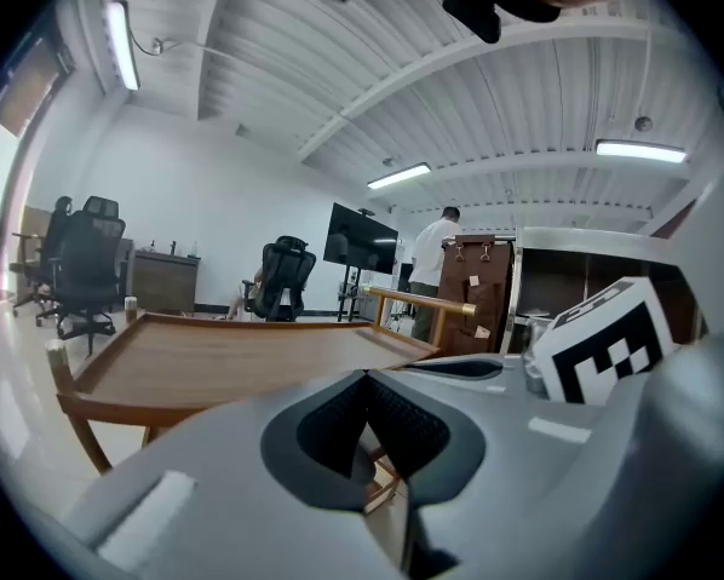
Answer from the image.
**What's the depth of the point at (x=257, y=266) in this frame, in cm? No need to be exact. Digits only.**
252

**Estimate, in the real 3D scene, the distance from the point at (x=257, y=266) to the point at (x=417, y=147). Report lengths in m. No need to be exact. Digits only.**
2.97

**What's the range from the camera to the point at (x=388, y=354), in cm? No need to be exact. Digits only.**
41

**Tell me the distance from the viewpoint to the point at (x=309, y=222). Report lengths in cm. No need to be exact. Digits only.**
298

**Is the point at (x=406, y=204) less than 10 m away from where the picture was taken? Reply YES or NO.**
YES.

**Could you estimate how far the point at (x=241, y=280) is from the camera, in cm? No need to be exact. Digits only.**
239

